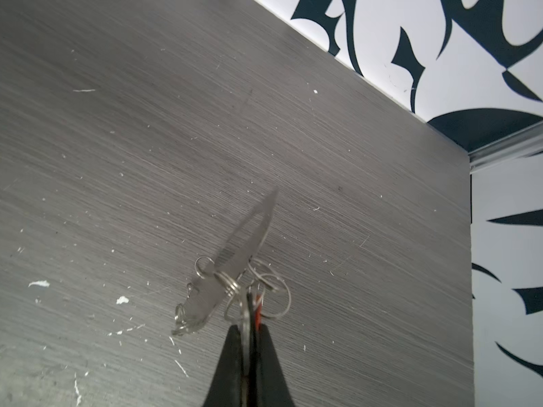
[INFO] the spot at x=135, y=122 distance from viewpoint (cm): 27
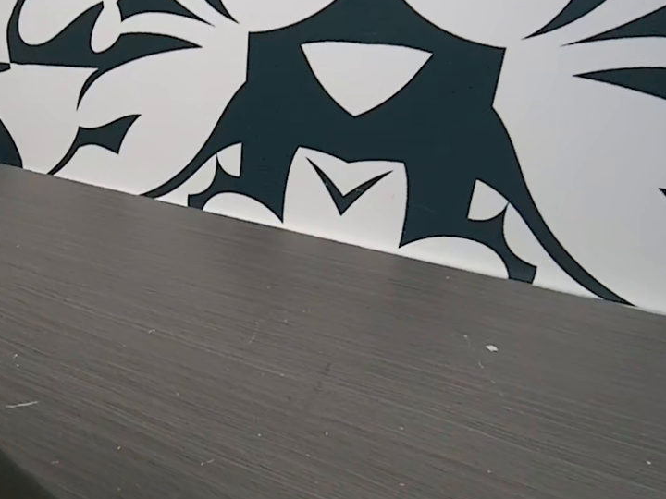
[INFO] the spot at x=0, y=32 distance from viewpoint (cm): 69
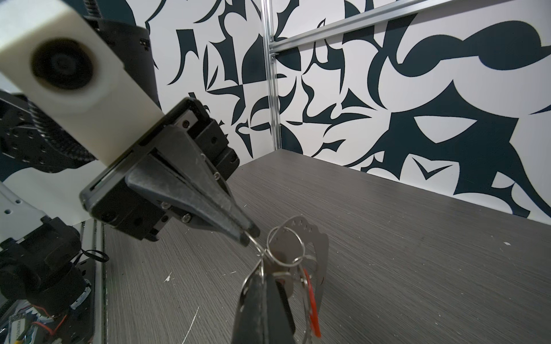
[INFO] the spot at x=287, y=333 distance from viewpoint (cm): 6
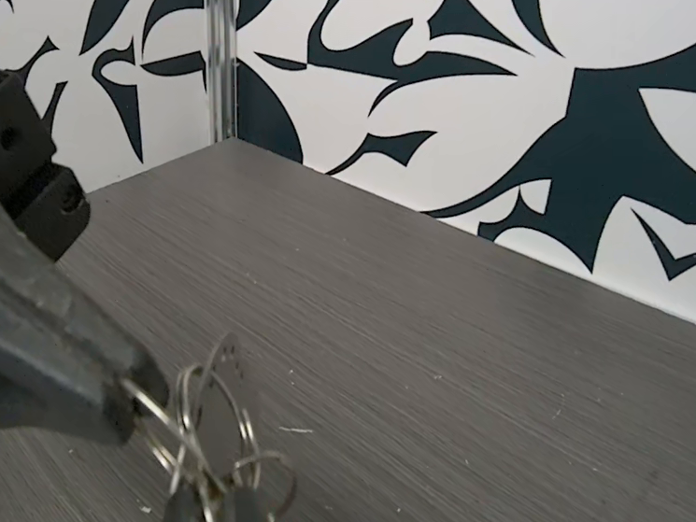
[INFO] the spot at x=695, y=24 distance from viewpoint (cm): 54
